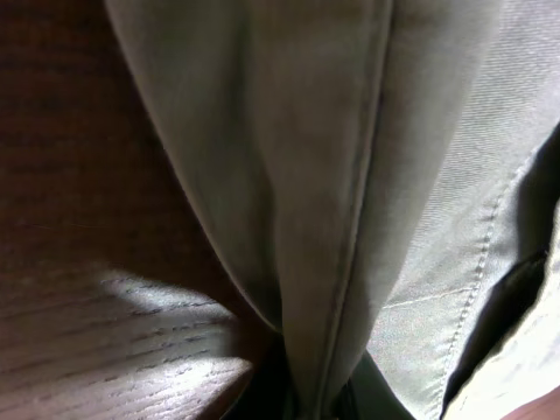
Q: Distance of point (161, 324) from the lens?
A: 3.0 inches
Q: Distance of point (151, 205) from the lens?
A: 2.6 inches
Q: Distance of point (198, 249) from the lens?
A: 2.9 inches
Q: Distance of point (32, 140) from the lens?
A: 2.2 inches
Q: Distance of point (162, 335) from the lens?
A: 3.0 inches
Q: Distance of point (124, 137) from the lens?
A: 2.3 inches
